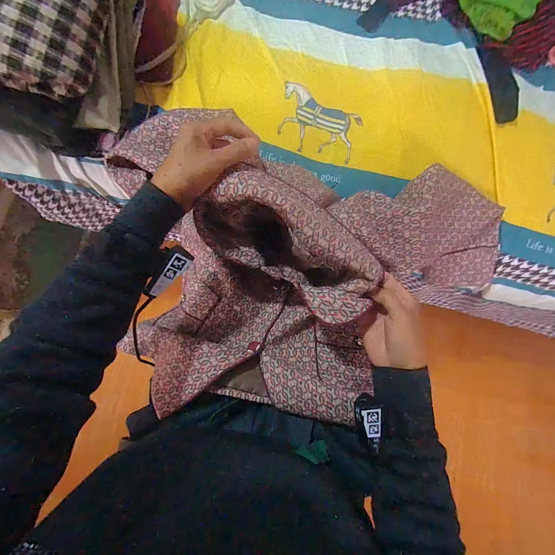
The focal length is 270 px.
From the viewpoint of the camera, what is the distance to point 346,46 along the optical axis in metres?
0.58

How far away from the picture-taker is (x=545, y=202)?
1.787 ft

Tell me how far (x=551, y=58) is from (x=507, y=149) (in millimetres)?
218

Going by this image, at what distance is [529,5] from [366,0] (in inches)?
12.08

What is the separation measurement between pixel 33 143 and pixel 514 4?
0.92 metres

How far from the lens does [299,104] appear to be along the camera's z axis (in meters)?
0.53

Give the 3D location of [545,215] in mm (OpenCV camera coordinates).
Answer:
(533, -124, 544)

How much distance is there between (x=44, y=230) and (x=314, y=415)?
3.006 feet

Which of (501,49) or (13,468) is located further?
(501,49)

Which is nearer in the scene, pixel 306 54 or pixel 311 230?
pixel 311 230

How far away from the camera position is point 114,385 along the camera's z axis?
438mm

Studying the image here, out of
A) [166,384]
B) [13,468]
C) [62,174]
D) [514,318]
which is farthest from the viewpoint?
[514,318]

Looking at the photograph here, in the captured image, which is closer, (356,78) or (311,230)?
(311,230)

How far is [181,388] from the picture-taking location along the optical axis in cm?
42.0

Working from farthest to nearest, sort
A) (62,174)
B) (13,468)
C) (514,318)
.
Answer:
(514,318) > (62,174) > (13,468)

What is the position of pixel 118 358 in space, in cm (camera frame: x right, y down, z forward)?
(-26.1, 13.2, 44.8)

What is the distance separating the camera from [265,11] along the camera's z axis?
57.8cm

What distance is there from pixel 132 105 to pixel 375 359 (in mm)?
611

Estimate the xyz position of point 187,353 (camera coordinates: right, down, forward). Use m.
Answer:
(-0.139, 0.117, 0.423)

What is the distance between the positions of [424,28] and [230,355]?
2.498 feet

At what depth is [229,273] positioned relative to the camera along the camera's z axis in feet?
1.49

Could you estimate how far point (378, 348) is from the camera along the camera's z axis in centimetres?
36.1

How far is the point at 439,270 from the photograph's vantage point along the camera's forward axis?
0.56 meters
